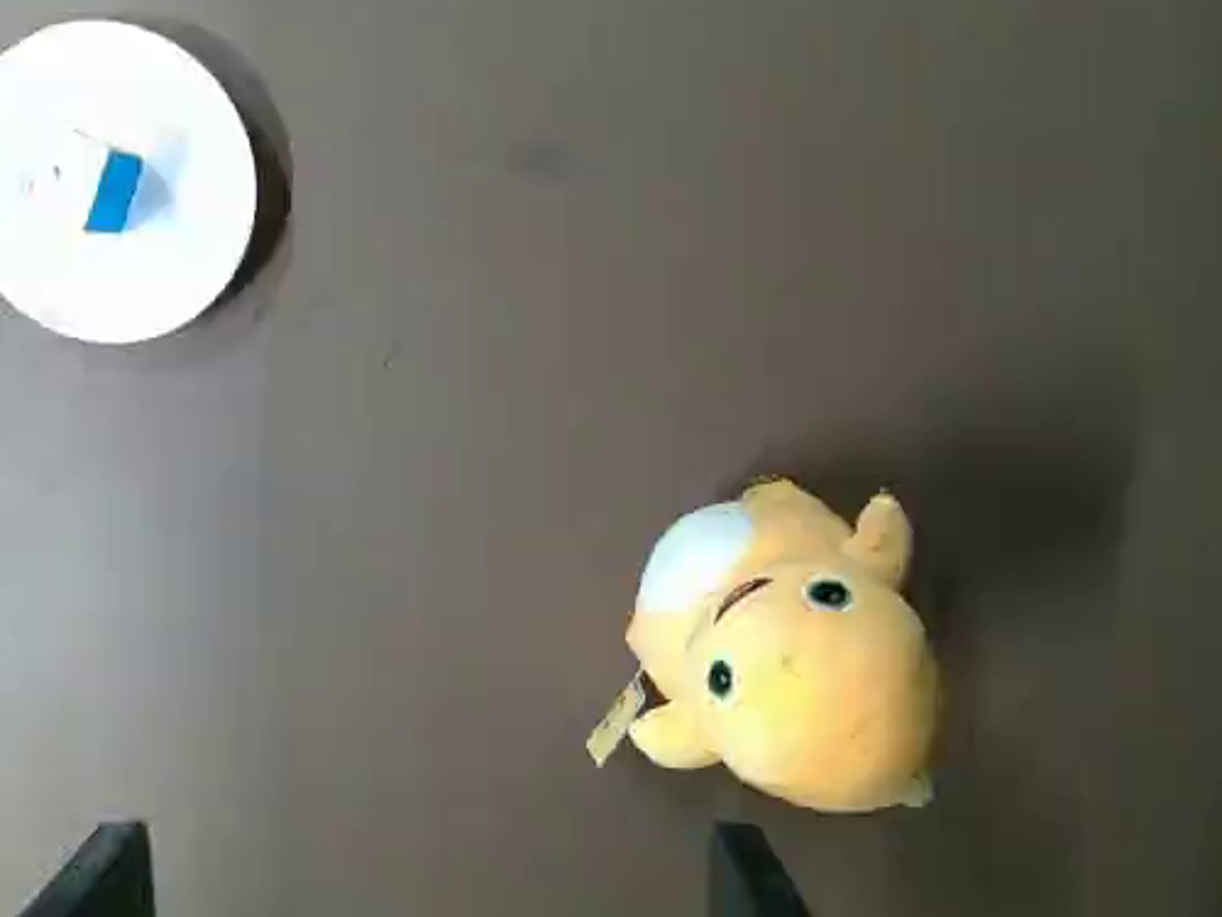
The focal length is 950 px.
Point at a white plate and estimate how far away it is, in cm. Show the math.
Position in the image: (116, 84)
Edge pixels: (103, 20), (103, 341)
Size in the image = 341 - 20 = 321 px
True size: about 18.6 cm
Distance from the camera = focal length * true size / size in the image = 950 * 18.6 / 321 = 55.0 cm
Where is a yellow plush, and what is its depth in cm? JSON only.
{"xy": [778, 639], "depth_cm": 40.3}
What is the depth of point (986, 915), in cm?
64.9
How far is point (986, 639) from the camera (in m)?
0.615
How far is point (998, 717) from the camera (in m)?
0.624
